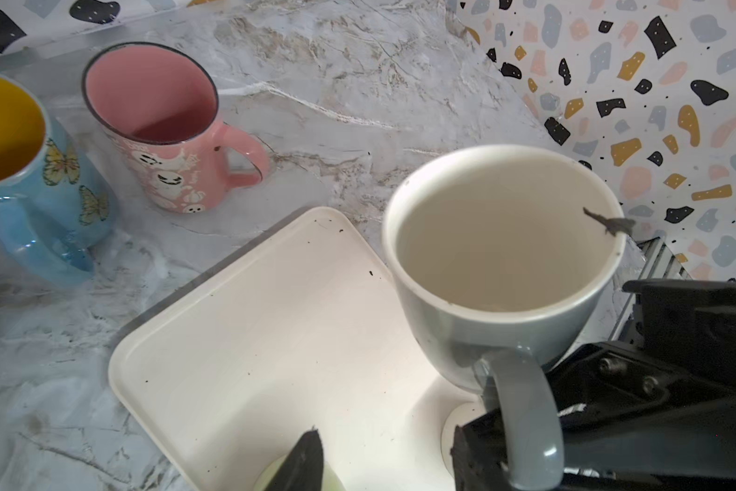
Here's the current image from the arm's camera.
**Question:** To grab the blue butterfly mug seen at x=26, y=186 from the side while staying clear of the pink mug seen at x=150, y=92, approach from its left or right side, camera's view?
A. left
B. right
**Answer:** A. left

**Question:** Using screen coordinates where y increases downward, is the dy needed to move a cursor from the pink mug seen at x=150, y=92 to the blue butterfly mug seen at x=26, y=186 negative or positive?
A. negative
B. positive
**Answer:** B. positive

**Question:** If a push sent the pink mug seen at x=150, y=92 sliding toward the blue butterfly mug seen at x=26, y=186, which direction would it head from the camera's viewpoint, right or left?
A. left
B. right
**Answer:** A. left

